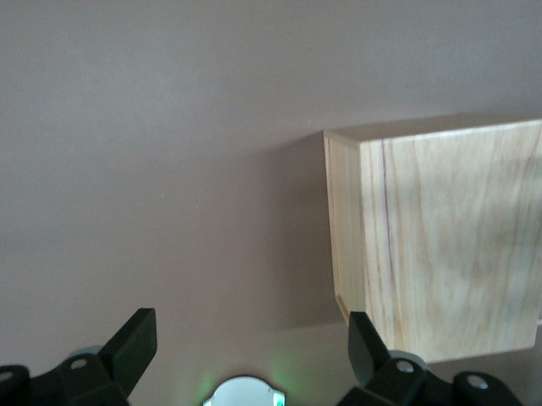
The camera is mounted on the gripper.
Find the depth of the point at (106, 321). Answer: 67.6 cm
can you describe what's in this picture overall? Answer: a pale wooden box-like object with visible grain sits on the right against a plain greyish surface. two black gripper fingers reach in from the bottom, with a rounded white part between them giving off a bit of green light.
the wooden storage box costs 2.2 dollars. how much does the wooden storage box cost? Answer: it costs 2.2 dollars.
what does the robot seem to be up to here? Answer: it looks like it may be moving in on the wooden object, though it's hard to be sure from one photo.
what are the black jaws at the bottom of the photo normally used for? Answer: they're normally used for gripping and holding objects.
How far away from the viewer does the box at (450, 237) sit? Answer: 43.3 cm
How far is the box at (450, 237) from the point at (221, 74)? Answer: 43.5 cm
